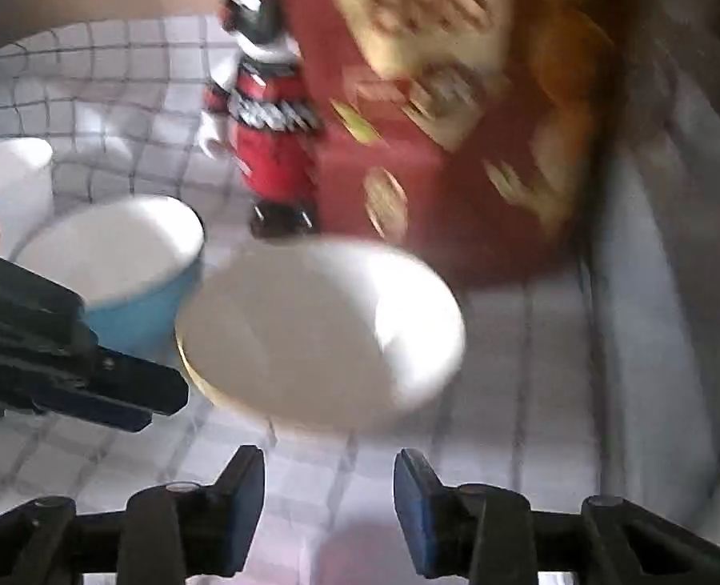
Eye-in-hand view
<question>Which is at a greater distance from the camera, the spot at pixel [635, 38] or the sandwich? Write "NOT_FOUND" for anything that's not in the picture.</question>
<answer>NOT_FOUND</answer>
<question>At which pixel can you see a tall red snack bag, and how far away, in centimetres? Write "NOT_FOUND" for anything that's not in the picture.</question>
<answer>[441, 22], 33.9 cm</answer>
<question>Point to the red figurine, then give the depth in centimetres. Write "NOT_FOUND" for anything that's not in the picture.</question>
<answer>[265, 118], 43.5 cm</answer>
